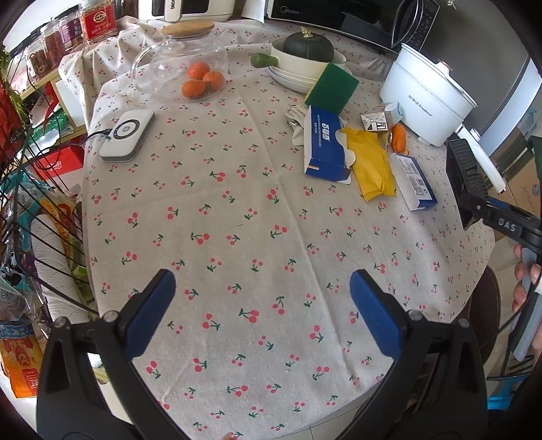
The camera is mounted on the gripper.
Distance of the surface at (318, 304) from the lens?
around 0.182 meters

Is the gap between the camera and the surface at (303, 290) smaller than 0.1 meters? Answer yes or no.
no

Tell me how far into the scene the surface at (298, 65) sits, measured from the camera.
around 0.288 meters

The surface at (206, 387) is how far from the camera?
around 0.131 meters

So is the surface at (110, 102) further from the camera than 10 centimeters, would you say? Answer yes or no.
yes

